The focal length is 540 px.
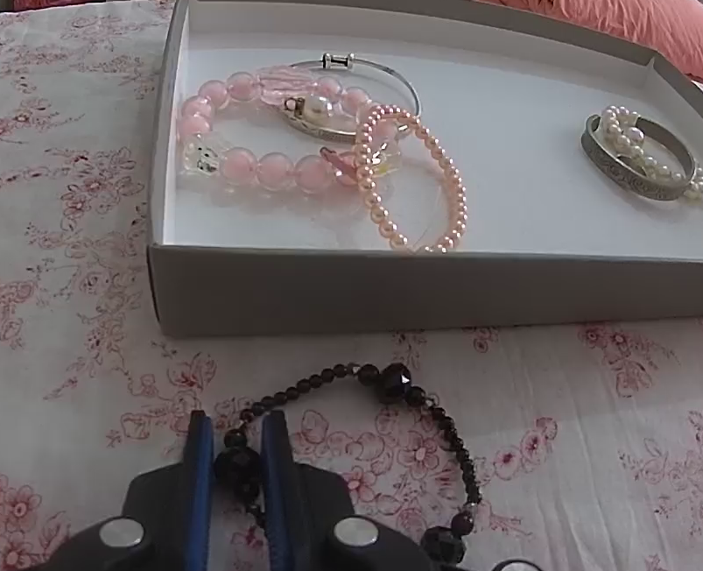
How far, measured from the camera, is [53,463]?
4.29 inches

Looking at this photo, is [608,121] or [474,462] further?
[608,121]

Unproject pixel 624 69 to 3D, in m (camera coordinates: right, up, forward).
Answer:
(0.200, 0.148, 0.323)

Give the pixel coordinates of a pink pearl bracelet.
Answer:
[424, 186]

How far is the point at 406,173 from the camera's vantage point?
0.205 m

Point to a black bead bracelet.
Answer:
(450, 431)

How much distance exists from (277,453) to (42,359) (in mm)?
75

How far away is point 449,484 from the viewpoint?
0.420ft

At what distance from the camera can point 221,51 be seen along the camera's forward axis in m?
0.249

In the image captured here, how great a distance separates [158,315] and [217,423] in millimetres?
31

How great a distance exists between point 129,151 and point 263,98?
0.060 meters

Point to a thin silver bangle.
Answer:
[371,72]

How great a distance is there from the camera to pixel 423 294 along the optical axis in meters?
0.140

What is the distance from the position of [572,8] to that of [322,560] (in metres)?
1.192

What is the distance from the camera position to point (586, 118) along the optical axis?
10.86 inches

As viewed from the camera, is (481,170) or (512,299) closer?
(512,299)

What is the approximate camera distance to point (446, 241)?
0.178 m

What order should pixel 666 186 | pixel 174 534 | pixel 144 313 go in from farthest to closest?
pixel 666 186, pixel 144 313, pixel 174 534

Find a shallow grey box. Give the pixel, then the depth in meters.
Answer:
(415,291), 0.138 meters

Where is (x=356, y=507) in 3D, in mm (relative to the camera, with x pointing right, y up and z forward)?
(3, -52, 120)

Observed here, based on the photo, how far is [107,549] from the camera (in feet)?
0.211
